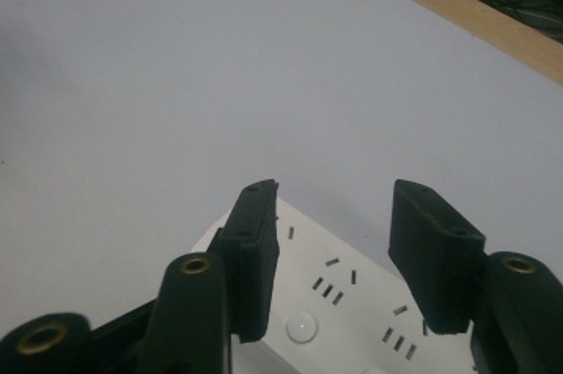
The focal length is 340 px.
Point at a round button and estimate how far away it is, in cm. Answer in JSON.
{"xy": [301, 326], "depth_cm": 16.5}
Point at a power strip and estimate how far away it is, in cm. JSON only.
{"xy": [346, 327], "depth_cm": 16.6}
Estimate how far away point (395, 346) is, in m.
0.162
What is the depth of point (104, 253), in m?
0.217
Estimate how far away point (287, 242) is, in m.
0.189
